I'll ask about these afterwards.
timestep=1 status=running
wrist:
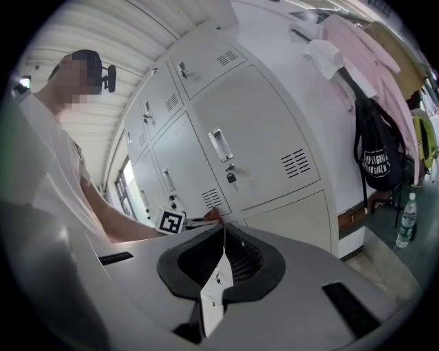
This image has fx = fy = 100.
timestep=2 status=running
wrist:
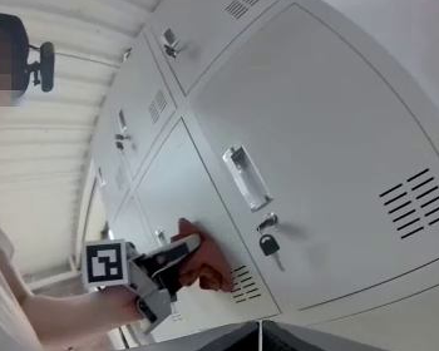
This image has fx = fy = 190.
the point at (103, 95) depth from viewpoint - 1.814 meters
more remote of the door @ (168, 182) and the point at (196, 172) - The door @ (168, 182)
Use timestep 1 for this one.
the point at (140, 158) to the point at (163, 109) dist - 0.329 meters
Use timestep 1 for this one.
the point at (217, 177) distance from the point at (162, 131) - 0.344 meters
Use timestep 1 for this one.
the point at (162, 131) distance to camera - 0.423 meters
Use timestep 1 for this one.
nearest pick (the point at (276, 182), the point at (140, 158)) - The point at (276, 182)
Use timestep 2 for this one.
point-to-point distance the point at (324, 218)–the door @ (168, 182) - 0.333 meters
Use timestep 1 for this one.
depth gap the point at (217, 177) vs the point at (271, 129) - 0.086 meters
